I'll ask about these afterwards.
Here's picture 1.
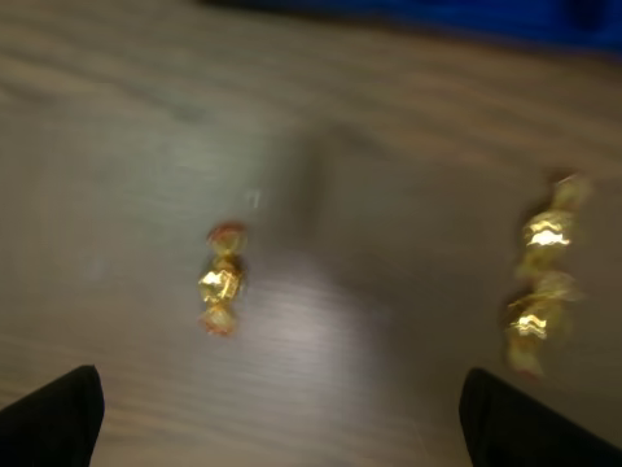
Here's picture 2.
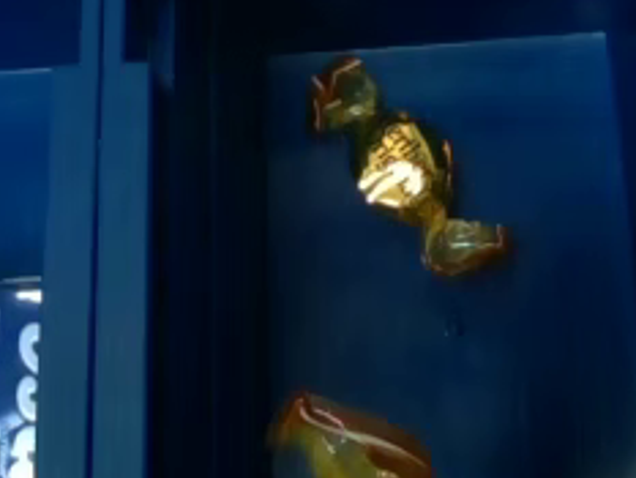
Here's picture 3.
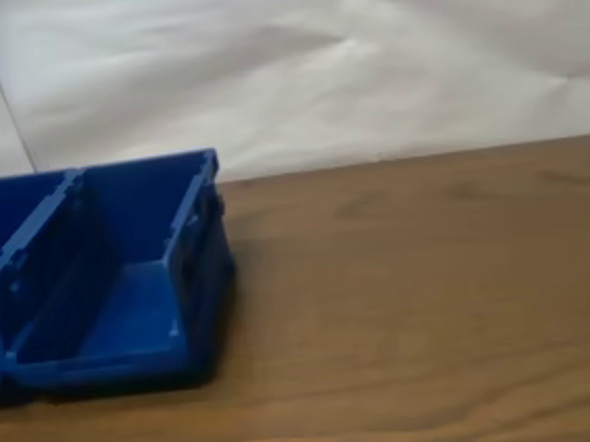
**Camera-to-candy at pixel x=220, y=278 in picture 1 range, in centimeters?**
The candy at pixel x=220, y=278 in picture 1 sits about 22.2 centimetres away.

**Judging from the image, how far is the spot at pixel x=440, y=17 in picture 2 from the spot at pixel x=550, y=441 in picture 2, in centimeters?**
The distance is about 9.4 centimetres.

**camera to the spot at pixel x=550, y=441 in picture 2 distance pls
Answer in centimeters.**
18.3 centimetres or so.

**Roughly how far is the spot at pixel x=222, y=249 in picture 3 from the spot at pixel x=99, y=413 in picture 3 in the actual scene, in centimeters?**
roughly 13.4 centimetres

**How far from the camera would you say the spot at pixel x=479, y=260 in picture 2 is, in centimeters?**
That's 18.7 centimetres.

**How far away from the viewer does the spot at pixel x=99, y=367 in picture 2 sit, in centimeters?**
Its depth is about 11.6 centimetres.

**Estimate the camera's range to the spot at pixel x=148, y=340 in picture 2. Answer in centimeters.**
About 11.7 centimetres from the camera.

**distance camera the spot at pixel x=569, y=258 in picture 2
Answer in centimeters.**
Looks like 19.1 centimetres.

